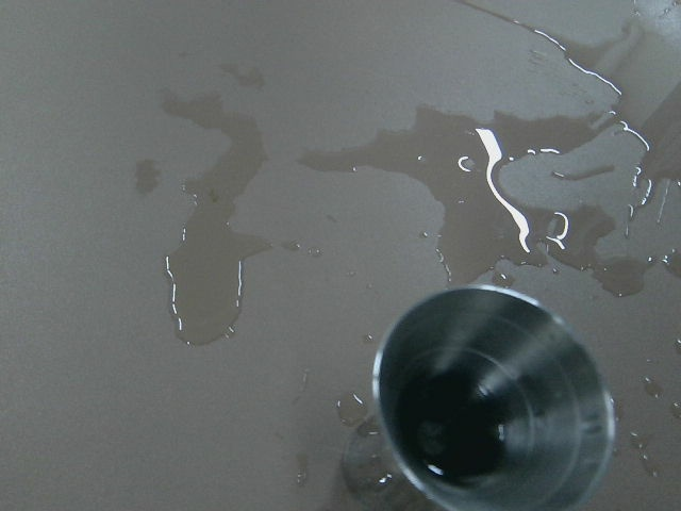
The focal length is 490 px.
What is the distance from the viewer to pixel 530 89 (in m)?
0.312

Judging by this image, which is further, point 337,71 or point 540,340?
point 337,71

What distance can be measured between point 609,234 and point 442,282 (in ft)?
0.325

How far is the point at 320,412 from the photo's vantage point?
206 millimetres

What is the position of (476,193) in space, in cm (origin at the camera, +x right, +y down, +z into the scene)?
(7.3, -3.5, 26.9)

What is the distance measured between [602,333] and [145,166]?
0.797 ft

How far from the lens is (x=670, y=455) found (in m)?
0.209

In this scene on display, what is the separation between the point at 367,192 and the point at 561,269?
4.18 inches

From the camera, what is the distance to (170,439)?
19.6 cm

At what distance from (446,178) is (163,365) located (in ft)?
0.564

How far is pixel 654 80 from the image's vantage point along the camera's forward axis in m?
0.327

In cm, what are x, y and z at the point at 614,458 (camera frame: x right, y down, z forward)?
(11.5, 8.4, 20.7)

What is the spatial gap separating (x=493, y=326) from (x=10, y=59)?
1.041 feet

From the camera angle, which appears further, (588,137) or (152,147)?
(588,137)

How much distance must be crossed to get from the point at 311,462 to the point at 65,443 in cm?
9.6

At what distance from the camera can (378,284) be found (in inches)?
9.33

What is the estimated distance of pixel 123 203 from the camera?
24.7cm

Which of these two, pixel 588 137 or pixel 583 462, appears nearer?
pixel 583 462

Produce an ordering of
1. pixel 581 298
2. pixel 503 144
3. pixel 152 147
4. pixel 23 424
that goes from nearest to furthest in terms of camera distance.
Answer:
pixel 23 424 < pixel 581 298 < pixel 152 147 < pixel 503 144

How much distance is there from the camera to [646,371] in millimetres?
227

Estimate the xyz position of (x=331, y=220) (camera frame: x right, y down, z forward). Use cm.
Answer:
(-0.5, -1.9, 25.2)

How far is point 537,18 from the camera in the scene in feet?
1.142

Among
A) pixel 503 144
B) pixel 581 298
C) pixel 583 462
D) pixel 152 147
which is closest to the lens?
pixel 583 462
